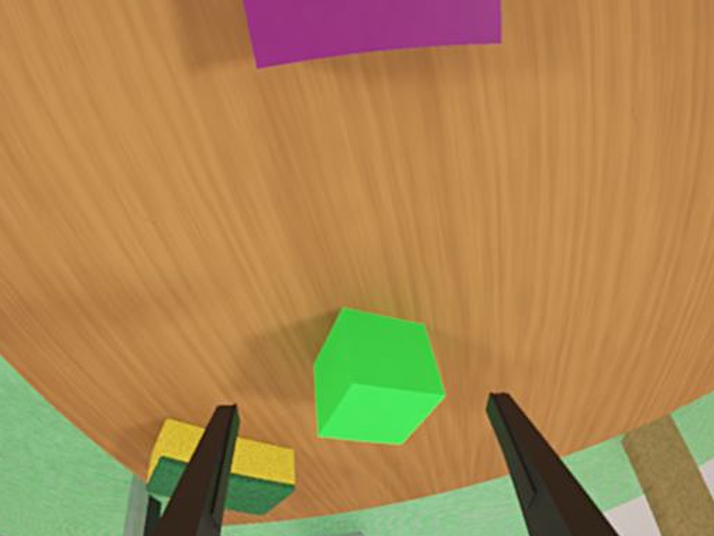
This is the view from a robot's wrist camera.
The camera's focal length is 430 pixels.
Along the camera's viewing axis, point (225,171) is seven inches out.
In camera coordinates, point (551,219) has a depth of eight inches.
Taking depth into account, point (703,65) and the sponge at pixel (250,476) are fifteen inches apart.
